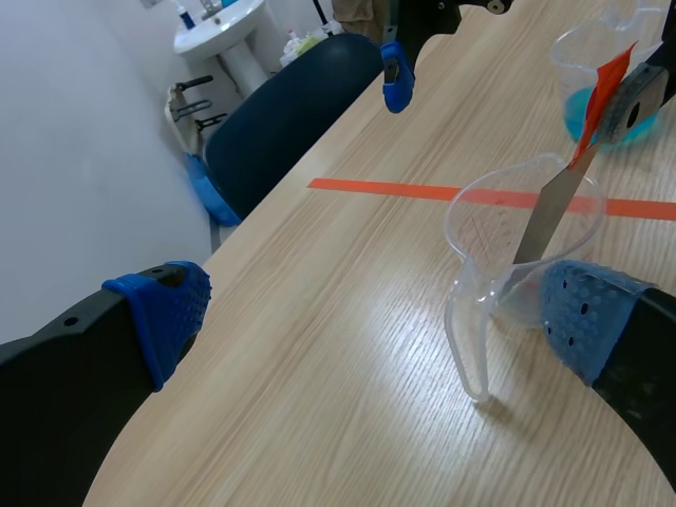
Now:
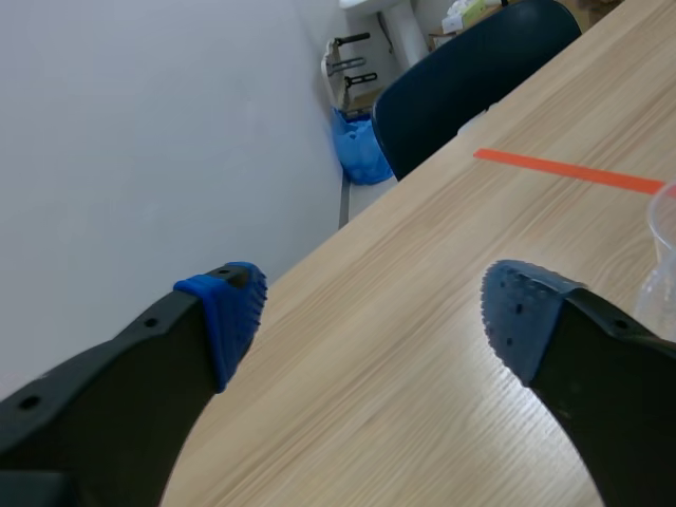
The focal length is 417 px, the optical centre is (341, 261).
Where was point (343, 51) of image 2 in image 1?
[188, 95]
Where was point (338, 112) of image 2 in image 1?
[192, 157]
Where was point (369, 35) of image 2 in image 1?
[211, 77]
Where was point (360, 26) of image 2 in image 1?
[201, 70]
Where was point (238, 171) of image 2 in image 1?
[77, 237]
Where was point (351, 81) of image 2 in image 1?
[202, 124]
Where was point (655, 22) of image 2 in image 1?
[442, 51]
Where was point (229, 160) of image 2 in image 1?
[64, 226]
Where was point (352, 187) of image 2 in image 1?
[221, 229]
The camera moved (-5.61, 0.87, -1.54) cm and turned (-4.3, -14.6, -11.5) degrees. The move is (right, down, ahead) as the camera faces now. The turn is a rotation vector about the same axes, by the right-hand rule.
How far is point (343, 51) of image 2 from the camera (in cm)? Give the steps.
In image 1: (188, 95)
Lens distortion: small
With the camera's turn undone = (188, 95) rotated by (4.3, 14.6, 11.5) degrees = (335, 50)
Shift in x = 335 − 343 = -8 px, too small to triangulate
Depth ≈ 248.7 cm
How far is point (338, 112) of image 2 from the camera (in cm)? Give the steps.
In image 1: (192, 157)
Lens distortion: small
With the camera's turn undone = (192, 157) rotated by (4.3, 14.6, 11.5) degrees = (327, 112)
Shift in x = 327 − 338 = -11 px
Pixels from centre = 327 − 341 = -14 px
Depth = (focal length × move right − pixels from centre × move ahead) ÷ shift = (417 × (-5.61) − (-14) × (-1.54)) ÷ (-11) = (-2339.37 − 21.56) ÷ (-11) = -2360.93 ÷ (-11) = 214.6 cm
